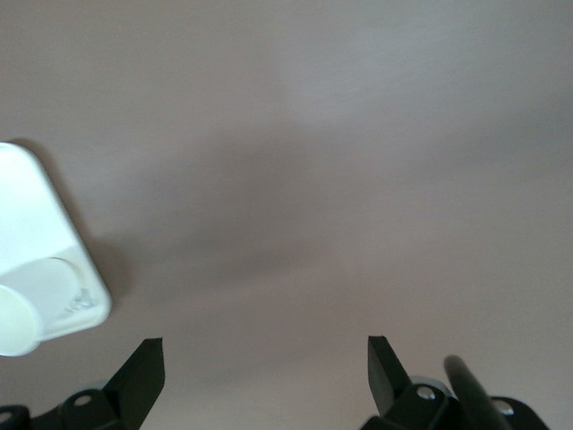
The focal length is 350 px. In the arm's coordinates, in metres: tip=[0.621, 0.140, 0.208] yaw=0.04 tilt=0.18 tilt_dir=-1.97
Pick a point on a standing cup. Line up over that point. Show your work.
Standing cup: pixel (16, 322)
Spot straight below the gripper: (291, 217)
Gap right in the picture ~ -0.246 m
Gap up in the picture ~ -0.073 m
Picture right, in the arm's axes = (cos(yaw), sin(yaw)) = (cos(0.04), sin(0.04)) = (0.999, 0.040)
Picture up, in the arm's axes = (-sin(yaw), cos(yaw)) = (-0.040, 0.999)
Move = gap right * picture right + gap up * picture up = -0.246 * (0.999, 0.040) + (-0.073) * (-0.040, 0.999) = (-0.243, -0.083) m
New position = tip + move = (0.621, 0.140) + (-0.243, -0.083) = (0.378, 0.057) m
Length of the move = sqrt((-0.243)**2 + (-0.083)**2) = 0.257 m
Lined up before moving (within 0.02 m)? 0.257 >= 0.02, so no
